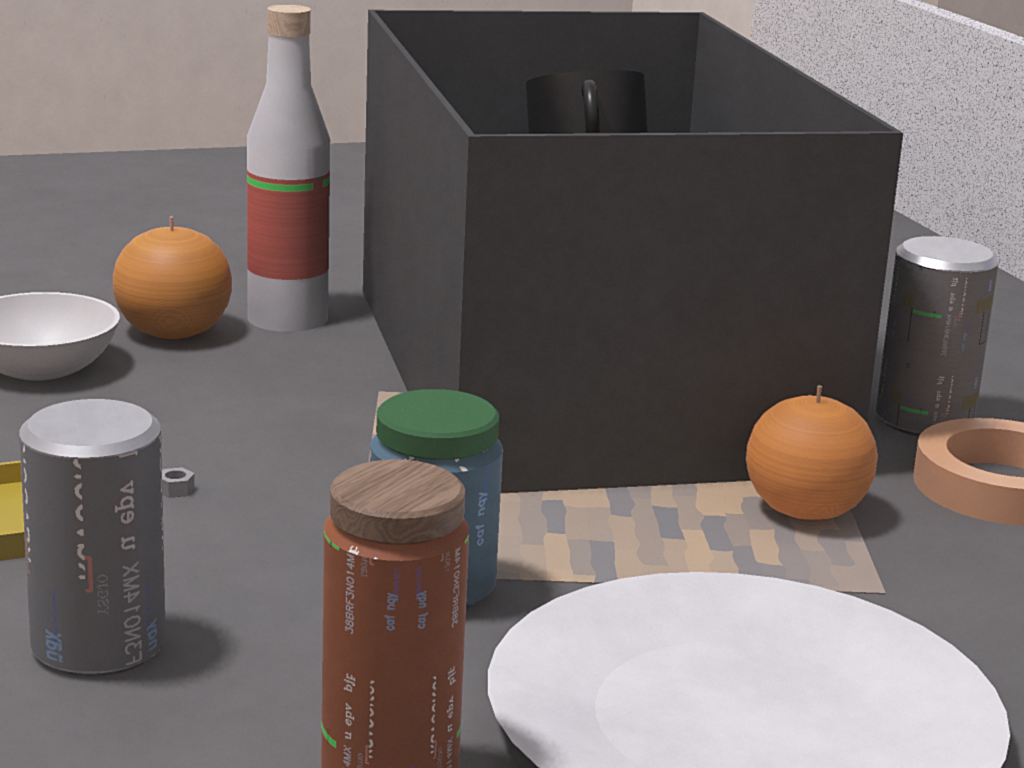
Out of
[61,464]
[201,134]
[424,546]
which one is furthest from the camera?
[201,134]

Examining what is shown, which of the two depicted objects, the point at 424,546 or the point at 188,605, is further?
the point at 188,605

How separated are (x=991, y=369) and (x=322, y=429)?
50.2 centimetres

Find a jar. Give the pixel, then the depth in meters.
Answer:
[394,617], 0.778 meters

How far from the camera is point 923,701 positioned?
0.907 metres

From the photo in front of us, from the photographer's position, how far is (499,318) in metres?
1.086

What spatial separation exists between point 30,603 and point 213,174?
91.0 cm

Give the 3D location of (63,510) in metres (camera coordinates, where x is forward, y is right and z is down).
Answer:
(0.875, -0.209, 0.059)

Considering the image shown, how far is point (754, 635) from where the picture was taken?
968mm

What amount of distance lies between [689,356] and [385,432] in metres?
0.240

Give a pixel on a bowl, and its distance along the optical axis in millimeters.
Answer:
[52,326], 1319 millimeters

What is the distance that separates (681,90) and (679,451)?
0.414 m

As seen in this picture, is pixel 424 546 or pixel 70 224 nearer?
pixel 424 546

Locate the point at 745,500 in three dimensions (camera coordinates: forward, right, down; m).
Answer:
(1.136, 0.141, 0.071)

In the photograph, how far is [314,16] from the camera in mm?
4079

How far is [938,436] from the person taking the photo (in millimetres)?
1184

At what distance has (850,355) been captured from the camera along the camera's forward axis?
1.146 metres

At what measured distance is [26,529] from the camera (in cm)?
89.6

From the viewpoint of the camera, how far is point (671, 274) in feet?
3.608
